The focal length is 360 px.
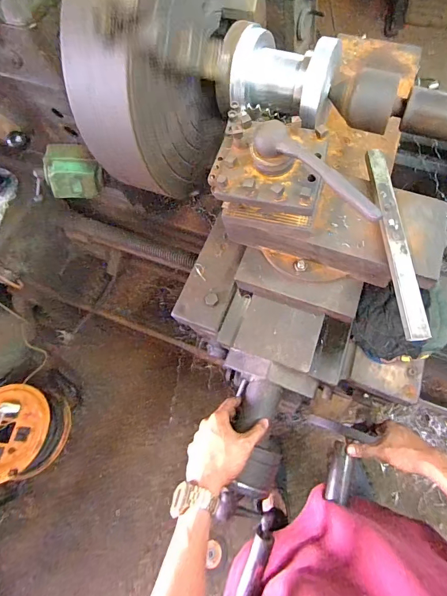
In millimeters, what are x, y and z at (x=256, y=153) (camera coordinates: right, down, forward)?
(45, -195, 442)

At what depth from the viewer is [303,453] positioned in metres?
1.382

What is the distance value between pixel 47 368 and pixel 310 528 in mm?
1130

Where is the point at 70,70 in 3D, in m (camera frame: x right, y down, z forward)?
(-0.199, -0.302, 0.449)

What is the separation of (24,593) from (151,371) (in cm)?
69.6

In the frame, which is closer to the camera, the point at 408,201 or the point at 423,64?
the point at 408,201

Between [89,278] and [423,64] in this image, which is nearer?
[89,278]

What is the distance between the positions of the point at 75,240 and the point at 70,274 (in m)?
0.122

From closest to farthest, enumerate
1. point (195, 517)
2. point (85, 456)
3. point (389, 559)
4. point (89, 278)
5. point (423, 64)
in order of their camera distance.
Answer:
point (389, 559)
point (195, 517)
point (89, 278)
point (85, 456)
point (423, 64)

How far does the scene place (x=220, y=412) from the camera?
0.596 metres

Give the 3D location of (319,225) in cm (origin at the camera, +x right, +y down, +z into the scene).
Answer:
(14.8, -11.7, 52.2)

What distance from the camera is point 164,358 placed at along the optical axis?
4.697 feet

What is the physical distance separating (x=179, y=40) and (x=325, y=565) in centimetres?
69.7

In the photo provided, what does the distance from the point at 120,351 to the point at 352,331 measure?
1.052 m

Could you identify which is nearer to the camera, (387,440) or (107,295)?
(387,440)

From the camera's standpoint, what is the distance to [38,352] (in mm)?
1447

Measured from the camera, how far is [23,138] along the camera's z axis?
0.613 m

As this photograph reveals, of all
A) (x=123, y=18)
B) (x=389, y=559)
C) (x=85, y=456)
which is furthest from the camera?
(x=85, y=456)

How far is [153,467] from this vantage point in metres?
1.423

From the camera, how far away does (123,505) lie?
1.470 meters

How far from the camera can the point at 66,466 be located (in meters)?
1.497

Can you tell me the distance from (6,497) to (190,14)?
59.16 inches

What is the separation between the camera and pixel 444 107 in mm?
458
